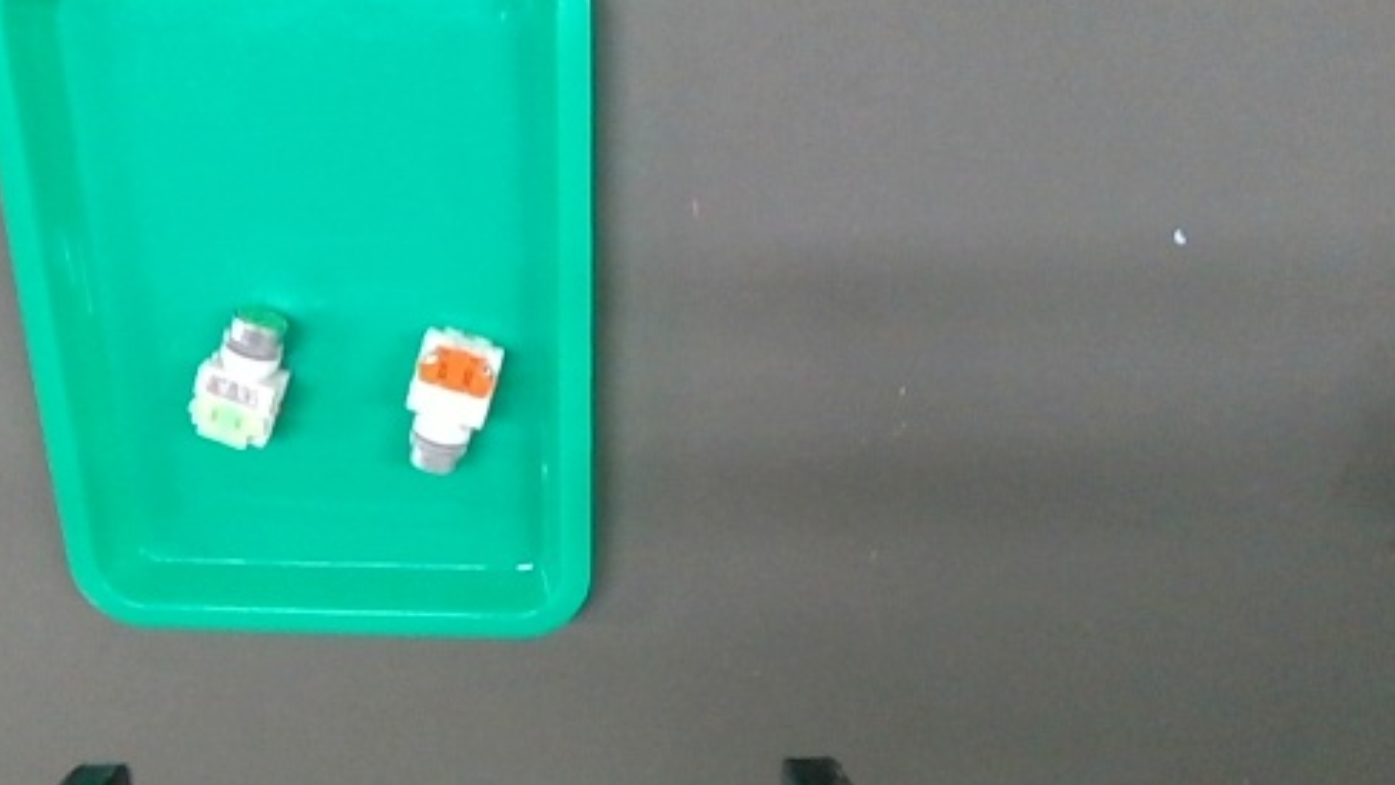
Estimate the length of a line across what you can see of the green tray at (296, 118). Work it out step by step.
Actual size ≈ 26.6 cm
Opposite edges: (15, 276), (594, 276)
Size in pixels = 594 - 15 = 579 px
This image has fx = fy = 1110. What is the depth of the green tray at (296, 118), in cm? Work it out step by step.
Depth = focal length · actual size / size in pixels = 1110 · 26.6 / 579 = 51.0 cm
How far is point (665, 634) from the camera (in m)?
0.581
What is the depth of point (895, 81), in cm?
47.7
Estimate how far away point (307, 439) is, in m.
0.558
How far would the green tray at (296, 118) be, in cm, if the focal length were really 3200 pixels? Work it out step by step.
Depth = focal length · actual size / size in pixels = 3200 · 26.6 / 579 = 147.0 cm
